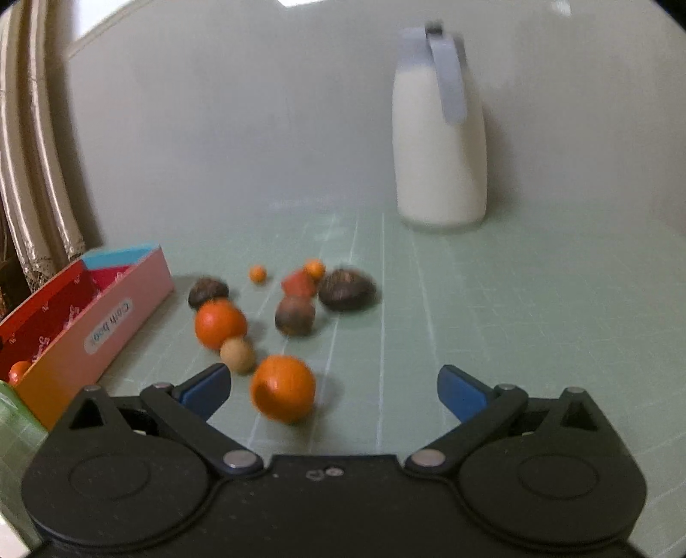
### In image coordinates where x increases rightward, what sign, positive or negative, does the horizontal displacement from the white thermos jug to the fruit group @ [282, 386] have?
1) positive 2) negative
2)

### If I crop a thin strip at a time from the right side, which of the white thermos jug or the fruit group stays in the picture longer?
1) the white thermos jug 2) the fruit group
2)

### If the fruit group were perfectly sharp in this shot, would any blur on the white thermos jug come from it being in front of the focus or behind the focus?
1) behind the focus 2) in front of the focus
1)

